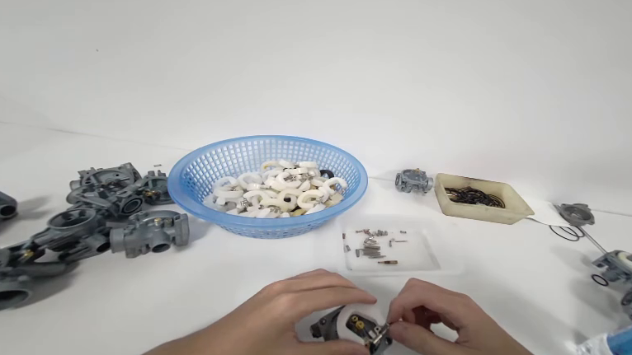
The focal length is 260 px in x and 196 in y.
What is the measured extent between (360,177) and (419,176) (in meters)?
0.166

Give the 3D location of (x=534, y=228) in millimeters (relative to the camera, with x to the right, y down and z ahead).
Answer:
(446, 142, 475)

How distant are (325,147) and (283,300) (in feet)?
1.170

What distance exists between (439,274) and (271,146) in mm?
412

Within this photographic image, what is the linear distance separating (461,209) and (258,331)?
0.399 m

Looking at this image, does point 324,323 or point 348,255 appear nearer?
point 324,323

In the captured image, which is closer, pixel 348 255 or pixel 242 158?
pixel 348 255

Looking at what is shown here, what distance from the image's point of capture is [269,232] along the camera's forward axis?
375 mm

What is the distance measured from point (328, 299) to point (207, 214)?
0.632ft

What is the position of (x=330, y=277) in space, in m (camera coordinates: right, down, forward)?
(0.016, 0.125, 0.266)

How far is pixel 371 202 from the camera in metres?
0.509

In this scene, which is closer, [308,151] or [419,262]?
[419,262]

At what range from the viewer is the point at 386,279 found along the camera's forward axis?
351 millimetres

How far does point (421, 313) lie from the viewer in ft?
0.885

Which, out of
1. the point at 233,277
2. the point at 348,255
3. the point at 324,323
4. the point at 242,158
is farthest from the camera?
the point at 242,158

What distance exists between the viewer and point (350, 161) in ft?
1.535

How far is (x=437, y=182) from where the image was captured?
20.87 inches

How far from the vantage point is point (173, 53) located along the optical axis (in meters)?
0.996

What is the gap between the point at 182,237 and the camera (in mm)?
385

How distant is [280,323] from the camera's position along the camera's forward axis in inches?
8.70

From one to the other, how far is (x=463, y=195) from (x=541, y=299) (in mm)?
259

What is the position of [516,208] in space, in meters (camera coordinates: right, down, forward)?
(0.413, 0.089, 0.478)

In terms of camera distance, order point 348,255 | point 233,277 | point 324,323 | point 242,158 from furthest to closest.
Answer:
point 242,158
point 348,255
point 233,277
point 324,323
